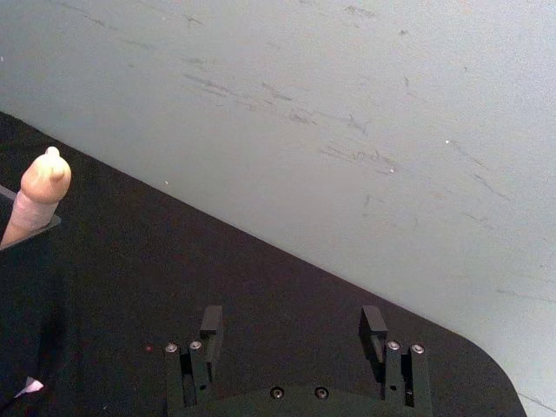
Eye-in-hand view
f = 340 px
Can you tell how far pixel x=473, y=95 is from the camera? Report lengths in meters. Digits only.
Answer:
0.333
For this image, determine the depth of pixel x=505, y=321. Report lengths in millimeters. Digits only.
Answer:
407
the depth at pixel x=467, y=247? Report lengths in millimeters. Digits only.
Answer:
388
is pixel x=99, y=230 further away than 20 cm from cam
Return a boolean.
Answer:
true
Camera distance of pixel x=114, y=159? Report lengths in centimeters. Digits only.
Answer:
48.5
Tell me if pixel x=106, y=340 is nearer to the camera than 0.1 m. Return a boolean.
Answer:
false
